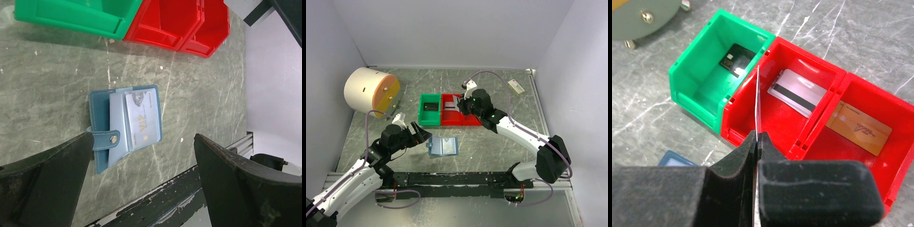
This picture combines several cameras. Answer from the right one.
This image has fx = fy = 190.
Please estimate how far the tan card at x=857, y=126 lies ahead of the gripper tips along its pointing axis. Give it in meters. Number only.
0.097
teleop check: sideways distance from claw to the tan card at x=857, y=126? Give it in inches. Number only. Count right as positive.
+6.1
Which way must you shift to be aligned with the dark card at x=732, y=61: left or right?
left
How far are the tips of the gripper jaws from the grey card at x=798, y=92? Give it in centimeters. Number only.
20.1
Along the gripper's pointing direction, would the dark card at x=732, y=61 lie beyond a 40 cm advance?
no
